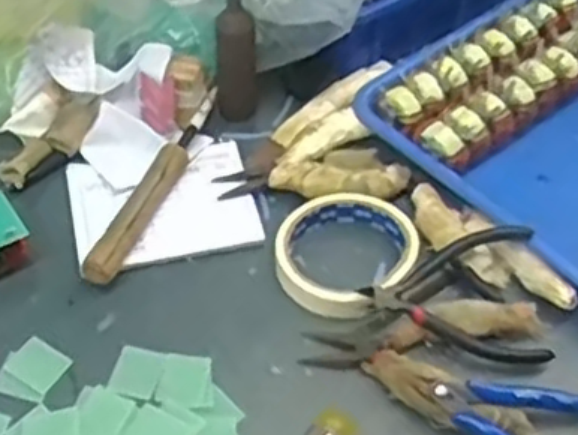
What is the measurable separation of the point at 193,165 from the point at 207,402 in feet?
0.641

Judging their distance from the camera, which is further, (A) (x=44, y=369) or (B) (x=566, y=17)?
(B) (x=566, y=17)

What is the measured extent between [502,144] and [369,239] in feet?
0.431

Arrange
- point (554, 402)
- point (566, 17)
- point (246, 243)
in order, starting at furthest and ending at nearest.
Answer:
point (566, 17)
point (246, 243)
point (554, 402)

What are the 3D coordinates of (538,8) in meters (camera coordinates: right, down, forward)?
(0.195, -0.164, 0.744)

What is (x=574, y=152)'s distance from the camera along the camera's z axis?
70.8 centimetres

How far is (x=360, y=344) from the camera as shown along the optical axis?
58.2cm

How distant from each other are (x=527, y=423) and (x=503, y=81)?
262mm

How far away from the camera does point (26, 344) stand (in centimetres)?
58.3

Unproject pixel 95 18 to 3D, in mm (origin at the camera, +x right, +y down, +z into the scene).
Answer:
(-155, -158, 716)

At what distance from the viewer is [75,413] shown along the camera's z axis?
0.547m

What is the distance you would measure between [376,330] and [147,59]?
0.266 meters

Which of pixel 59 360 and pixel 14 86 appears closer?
pixel 59 360

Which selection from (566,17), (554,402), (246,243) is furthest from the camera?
(566,17)

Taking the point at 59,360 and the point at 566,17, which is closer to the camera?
the point at 59,360

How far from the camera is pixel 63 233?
2.088 ft

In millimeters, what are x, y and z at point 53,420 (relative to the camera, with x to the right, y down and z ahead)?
(-144, 124, 543)

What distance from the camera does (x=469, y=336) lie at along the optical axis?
0.580 m

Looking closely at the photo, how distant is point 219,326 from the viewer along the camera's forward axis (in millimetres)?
598

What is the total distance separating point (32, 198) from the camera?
667mm

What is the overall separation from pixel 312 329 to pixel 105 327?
136mm

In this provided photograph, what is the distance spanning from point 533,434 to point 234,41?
13.28 inches

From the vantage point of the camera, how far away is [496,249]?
2.070ft
